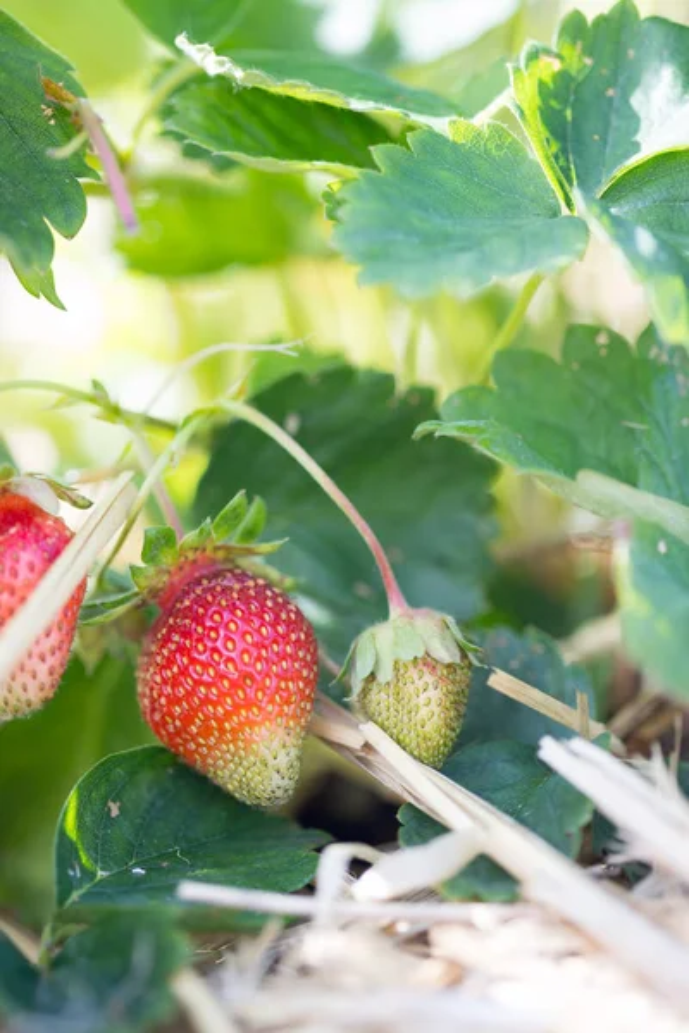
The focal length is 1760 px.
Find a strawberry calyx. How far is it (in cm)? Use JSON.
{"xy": [192, 560], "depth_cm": 27.9}
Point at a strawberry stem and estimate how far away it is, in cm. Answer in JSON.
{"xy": [331, 491], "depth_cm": 27.3}
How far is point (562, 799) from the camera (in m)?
0.248
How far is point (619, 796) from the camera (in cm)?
22.9
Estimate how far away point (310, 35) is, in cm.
37.6
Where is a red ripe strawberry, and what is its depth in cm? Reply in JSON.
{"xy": [231, 682], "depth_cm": 26.3}
